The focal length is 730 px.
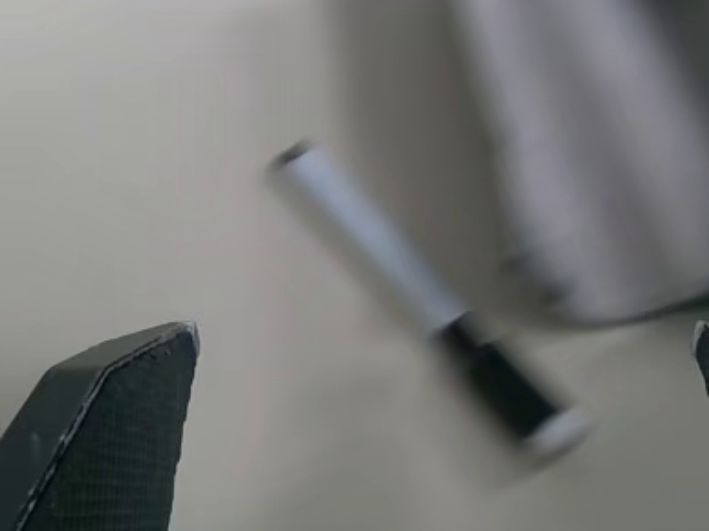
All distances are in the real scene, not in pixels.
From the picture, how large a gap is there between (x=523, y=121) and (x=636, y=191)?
0.040 metres

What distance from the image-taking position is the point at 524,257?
19.5 centimetres

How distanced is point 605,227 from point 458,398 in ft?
0.227

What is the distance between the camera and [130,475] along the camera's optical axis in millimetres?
77

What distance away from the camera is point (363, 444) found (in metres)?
0.164

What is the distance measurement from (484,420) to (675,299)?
0.062 meters

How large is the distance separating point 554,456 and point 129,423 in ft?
0.375

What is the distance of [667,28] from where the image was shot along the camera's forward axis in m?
0.249

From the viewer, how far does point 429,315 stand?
184 millimetres

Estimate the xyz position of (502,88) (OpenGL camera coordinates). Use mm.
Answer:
(46, 55, -227)

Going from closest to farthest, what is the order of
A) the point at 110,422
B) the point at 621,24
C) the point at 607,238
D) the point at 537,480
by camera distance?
the point at 110,422, the point at 537,480, the point at 607,238, the point at 621,24

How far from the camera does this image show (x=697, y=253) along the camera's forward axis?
0.654 feet

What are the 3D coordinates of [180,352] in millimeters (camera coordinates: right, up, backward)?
(-23, -12, -98)

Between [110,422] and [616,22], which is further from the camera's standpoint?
[616,22]

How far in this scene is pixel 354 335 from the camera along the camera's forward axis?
0.181m

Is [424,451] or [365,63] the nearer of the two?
[424,451]

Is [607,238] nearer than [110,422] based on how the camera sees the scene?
No

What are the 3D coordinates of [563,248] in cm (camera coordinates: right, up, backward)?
(5.7, 0.5, -19.8)

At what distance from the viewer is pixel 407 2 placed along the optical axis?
0.826 feet

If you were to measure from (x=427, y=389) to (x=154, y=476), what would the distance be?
0.320 ft

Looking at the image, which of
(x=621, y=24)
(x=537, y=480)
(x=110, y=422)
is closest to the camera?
(x=110, y=422)

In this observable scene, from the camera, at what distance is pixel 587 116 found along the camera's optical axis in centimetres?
22.5
